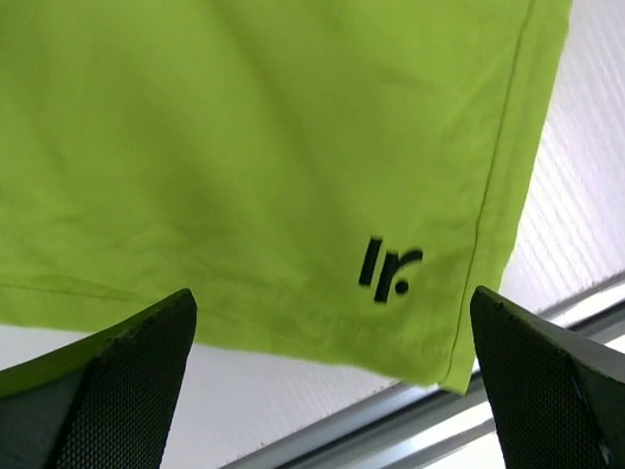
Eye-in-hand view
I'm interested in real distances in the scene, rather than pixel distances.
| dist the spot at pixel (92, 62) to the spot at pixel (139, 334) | 163 mm |
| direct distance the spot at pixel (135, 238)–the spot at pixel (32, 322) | 73 mm |
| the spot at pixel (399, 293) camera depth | 227 mm |
